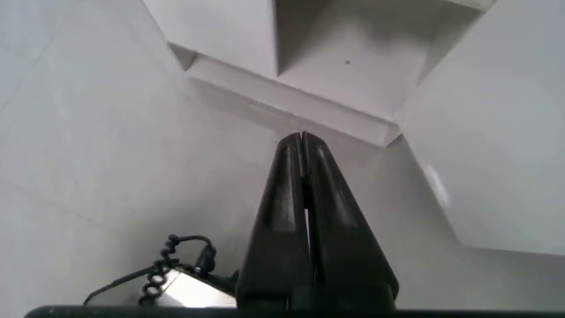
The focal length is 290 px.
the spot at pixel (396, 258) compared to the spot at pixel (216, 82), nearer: the spot at pixel (396, 258)
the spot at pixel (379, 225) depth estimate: 22.4 in
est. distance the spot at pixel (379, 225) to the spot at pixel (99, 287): 22.9 in
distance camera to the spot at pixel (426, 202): 22.6 in
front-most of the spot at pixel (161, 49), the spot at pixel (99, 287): the spot at pixel (99, 287)
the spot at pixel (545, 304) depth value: 20.0 in
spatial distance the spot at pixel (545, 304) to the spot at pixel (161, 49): 38.1 in
